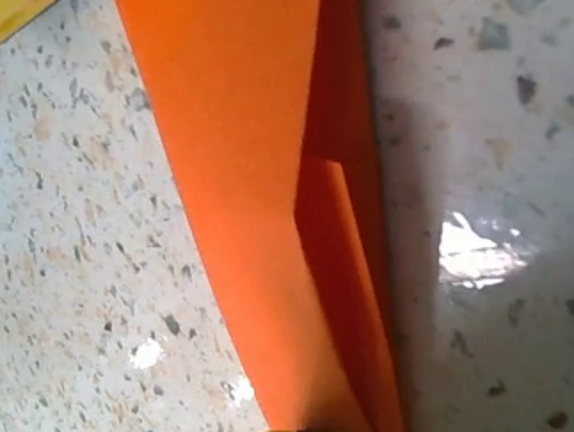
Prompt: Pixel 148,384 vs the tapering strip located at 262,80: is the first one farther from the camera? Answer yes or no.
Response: Yes.

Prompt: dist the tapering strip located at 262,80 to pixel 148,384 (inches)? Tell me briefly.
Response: The distance is about 2.7 inches.

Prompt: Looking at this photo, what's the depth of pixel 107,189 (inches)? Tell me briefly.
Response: 4.7 inches or so.

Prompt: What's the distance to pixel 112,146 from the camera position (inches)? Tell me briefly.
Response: Pixel 112,146 sits about 4.5 inches away.

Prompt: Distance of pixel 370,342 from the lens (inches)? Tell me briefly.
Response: 3.1 inches.

